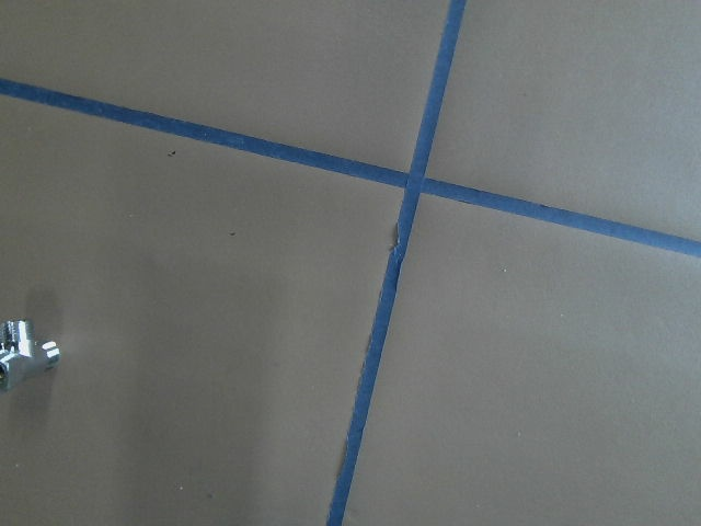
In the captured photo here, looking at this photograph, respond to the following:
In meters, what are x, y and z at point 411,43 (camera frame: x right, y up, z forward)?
(0.039, 0.142, 0.330)

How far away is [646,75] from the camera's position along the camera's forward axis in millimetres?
335

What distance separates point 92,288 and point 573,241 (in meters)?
0.32

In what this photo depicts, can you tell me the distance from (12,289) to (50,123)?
11.2cm

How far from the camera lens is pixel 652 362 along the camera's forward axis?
34.4cm

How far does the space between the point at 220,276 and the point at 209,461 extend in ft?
0.41

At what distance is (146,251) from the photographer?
332 mm

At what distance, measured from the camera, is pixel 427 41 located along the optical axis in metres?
0.33

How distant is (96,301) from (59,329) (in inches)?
1.21

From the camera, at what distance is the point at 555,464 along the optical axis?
34.5 cm

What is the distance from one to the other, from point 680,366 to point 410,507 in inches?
8.20

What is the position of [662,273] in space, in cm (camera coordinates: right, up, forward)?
(21.0, -0.8, 34.2)

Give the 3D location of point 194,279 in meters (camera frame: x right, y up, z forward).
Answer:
(-0.104, -0.012, 0.333)

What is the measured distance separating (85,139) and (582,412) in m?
0.38

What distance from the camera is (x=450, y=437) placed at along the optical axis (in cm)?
34.2

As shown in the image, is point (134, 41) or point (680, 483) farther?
point (680, 483)

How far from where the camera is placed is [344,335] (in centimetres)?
33.8

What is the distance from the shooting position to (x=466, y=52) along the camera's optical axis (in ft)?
1.09

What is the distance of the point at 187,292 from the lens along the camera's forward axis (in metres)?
0.33
